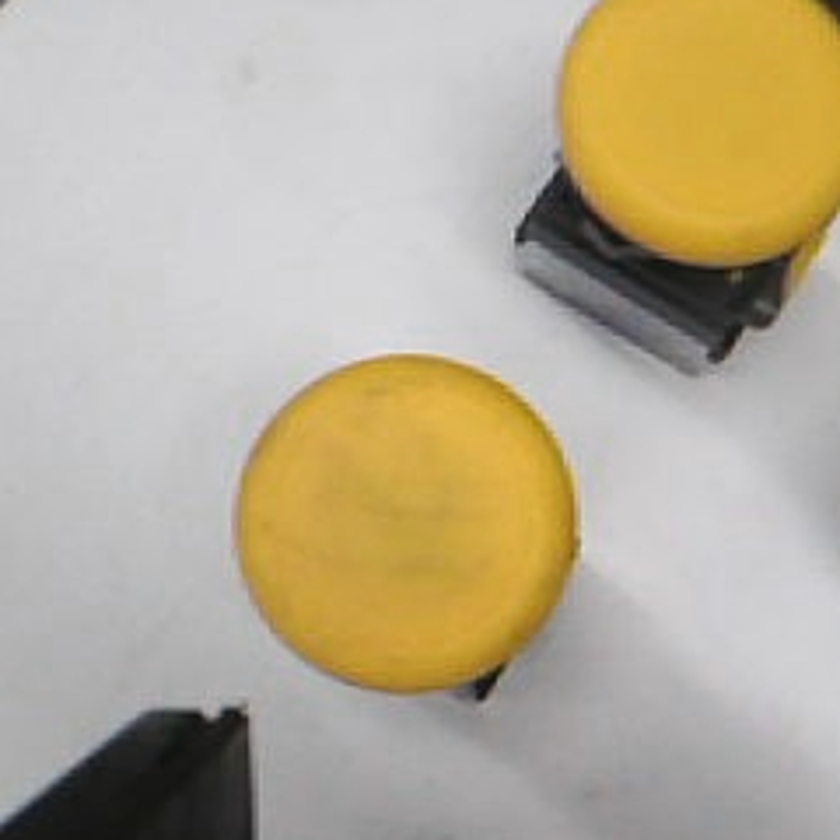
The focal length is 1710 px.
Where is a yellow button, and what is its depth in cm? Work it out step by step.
Location: (407, 491)
Opposite edges: (239, 523), (575, 523)
Span in the image = 575 - 239 = 336 px
True span ≈ 3.7 cm
Distance = focal length × true span / span in the image = 1710 × 3.7 / 336 = 18.8 cm
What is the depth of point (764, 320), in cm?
23.7
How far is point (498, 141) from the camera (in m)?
0.276
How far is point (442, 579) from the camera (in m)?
0.190
